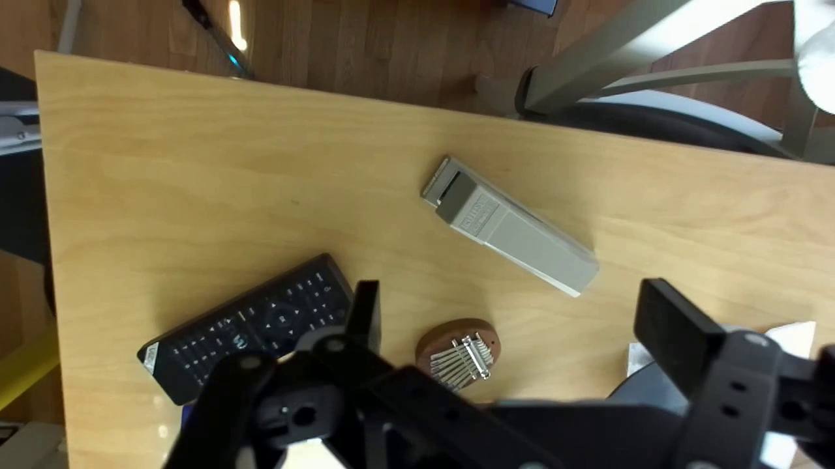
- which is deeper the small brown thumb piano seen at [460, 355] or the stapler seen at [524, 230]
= small brown thumb piano
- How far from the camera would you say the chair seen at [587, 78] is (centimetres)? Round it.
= 45
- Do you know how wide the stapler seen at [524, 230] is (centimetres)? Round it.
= 3
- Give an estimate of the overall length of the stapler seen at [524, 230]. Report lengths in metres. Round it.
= 0.14
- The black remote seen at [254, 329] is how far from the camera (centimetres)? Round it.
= 35
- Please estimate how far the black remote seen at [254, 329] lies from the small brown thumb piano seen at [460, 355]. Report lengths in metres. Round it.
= 0.16
